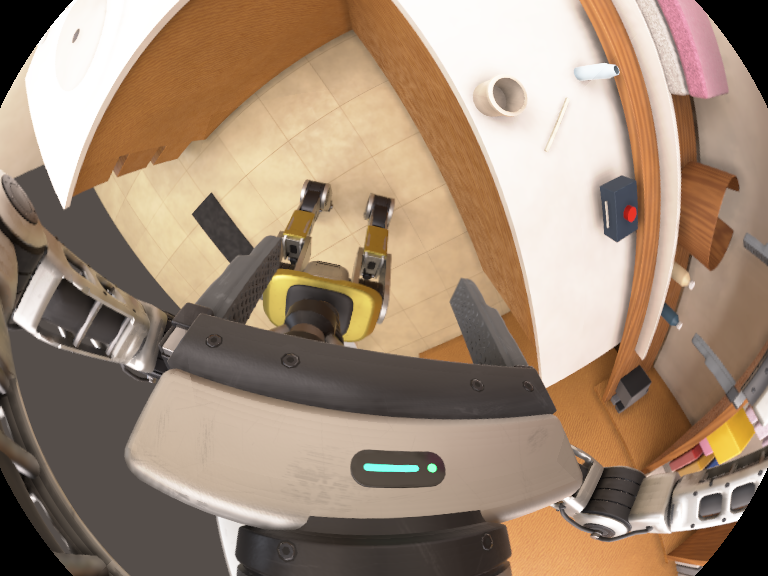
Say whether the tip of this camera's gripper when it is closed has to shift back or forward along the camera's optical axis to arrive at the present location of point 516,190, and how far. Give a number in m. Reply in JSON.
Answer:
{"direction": "forward", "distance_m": 0.288}

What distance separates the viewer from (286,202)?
130.6 cm

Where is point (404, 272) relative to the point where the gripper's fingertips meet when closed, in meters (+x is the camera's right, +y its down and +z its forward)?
(0.135, -0.086, 1.432)

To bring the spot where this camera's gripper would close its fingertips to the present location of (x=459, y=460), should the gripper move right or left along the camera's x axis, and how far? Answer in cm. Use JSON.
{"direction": "right", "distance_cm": 2.4}

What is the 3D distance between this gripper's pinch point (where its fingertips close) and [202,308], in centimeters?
9.9

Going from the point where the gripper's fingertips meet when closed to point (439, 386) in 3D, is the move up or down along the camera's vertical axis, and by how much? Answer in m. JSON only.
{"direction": "down", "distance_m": 0.036}

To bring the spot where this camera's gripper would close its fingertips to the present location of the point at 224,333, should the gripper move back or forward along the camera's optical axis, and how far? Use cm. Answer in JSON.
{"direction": "back", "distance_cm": 9.6}

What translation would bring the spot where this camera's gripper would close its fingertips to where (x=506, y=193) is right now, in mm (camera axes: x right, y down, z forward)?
(251, -178, 293)

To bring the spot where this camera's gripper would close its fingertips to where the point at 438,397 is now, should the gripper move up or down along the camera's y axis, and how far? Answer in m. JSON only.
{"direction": "down", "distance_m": 0.037}

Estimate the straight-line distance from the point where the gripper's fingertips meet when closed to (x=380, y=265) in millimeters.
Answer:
581

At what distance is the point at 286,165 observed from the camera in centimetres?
119.2

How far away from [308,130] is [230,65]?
1.834ft

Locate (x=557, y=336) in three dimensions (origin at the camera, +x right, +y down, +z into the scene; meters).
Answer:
(0.559, 0.156, 0.683)

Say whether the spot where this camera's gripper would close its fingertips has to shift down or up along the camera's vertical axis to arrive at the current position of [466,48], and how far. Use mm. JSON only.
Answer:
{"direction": "up", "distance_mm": 409}

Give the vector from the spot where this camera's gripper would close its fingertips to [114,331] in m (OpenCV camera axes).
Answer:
(-0.272, 0.055, 0.004)

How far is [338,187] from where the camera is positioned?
128.1cm

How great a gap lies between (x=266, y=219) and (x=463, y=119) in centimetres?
121.3

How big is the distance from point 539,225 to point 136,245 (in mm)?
2471

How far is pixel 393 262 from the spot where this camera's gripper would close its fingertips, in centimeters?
140.0

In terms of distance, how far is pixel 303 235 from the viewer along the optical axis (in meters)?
0.689
